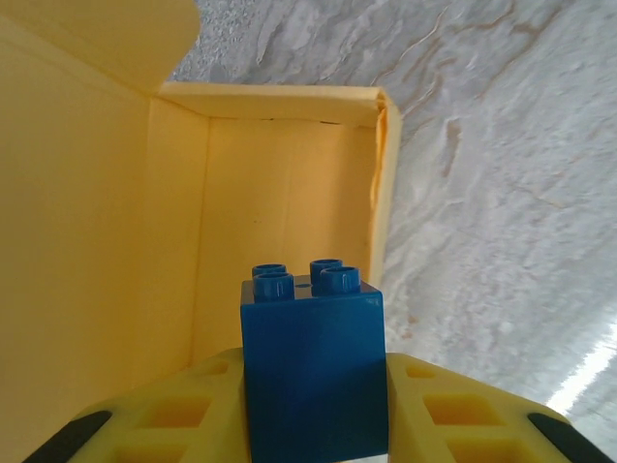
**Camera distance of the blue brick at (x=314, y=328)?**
8.3 cm

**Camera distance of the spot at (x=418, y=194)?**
16.7 cm

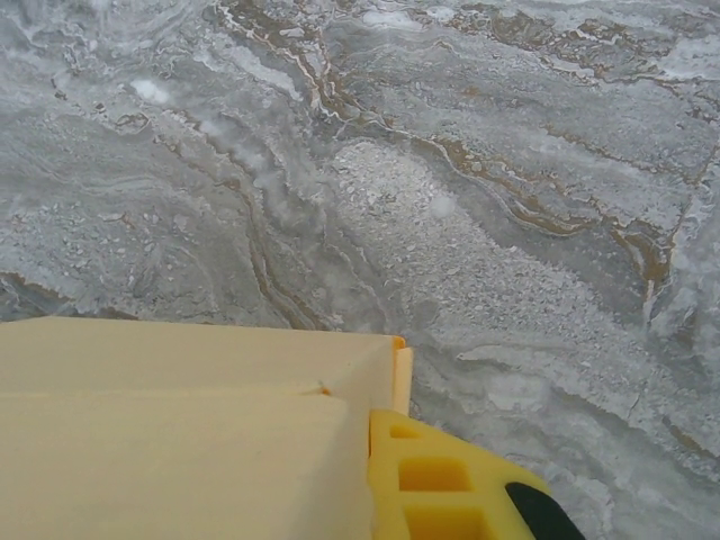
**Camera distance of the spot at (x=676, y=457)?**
16.4 cm

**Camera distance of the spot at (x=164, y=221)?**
23.7 cm

